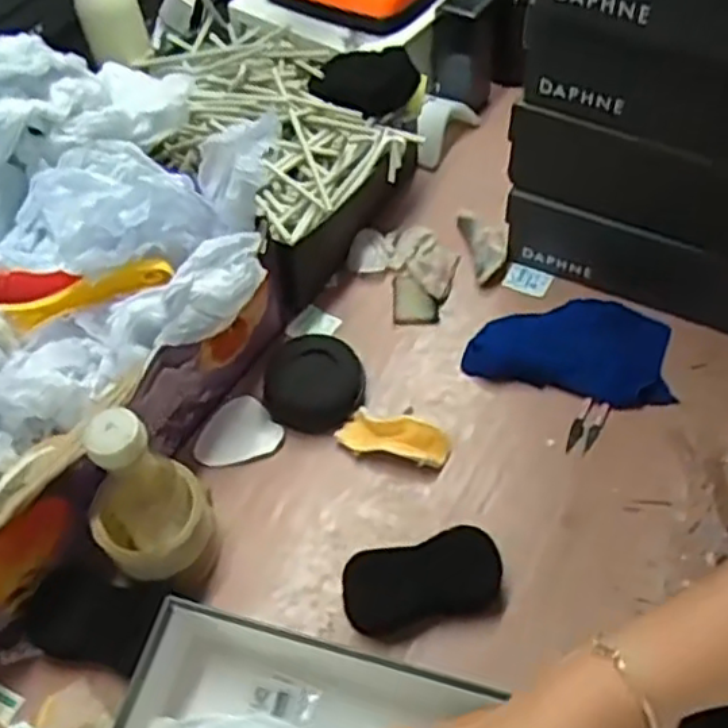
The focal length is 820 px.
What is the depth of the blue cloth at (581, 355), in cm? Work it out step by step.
Opposite edges: (463, 352), (676, 400)
Physical span ≈ 21.0 cm
Span in the image = √((676 − 463)² + (400 − 352)²) = 218 px
Distance = focal length × physical span / span in the image = 820 × 21.0 / 218 = 79.0 cm
